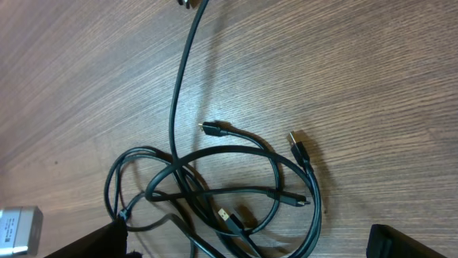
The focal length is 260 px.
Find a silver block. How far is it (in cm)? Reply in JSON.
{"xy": [16, 230], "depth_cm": 21.5}
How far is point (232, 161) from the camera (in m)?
0.272
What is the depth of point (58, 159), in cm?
42.9
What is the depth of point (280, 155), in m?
0.243
